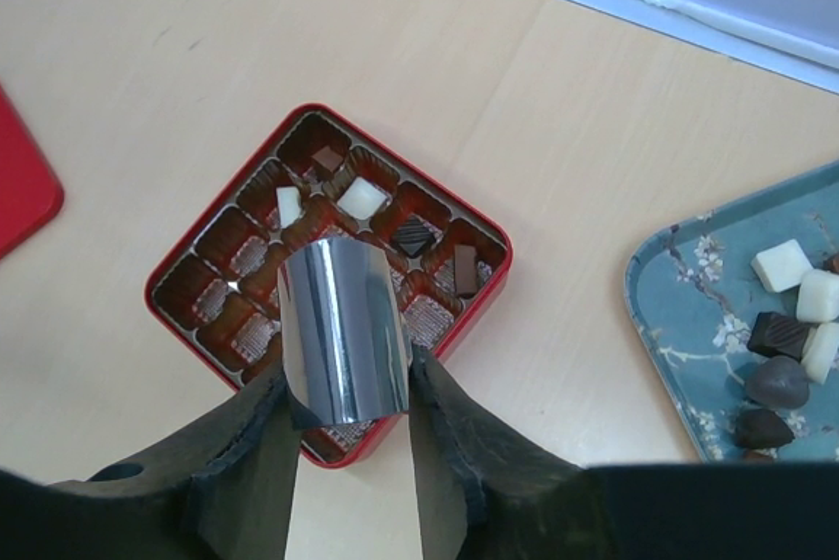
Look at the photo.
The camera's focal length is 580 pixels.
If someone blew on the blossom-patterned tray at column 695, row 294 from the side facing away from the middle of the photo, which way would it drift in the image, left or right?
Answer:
left
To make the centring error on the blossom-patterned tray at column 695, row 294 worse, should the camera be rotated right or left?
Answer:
left
